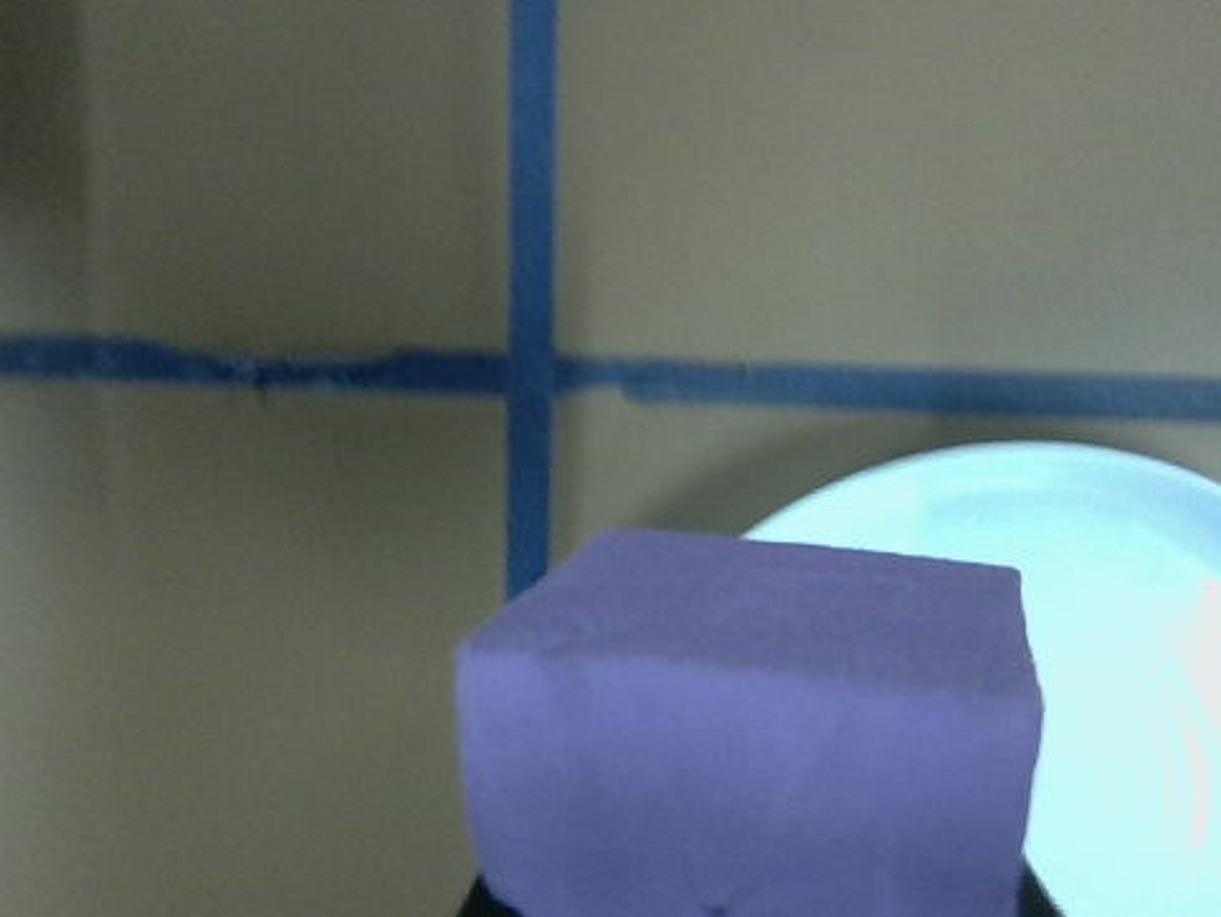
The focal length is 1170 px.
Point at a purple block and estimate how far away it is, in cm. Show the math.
Position in the image: (753, 753)
Edges: (467, 792), (1027, 792)
Size in pixels = 1027 − 467 = 560 px
Real size ≈ 5.7 cm
Distance = focal length × real size / size in pixels = 1170 × 5.7 / 560 = 11.9 cm
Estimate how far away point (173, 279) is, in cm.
25.0
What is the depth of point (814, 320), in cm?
24.9
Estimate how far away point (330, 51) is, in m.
0.24
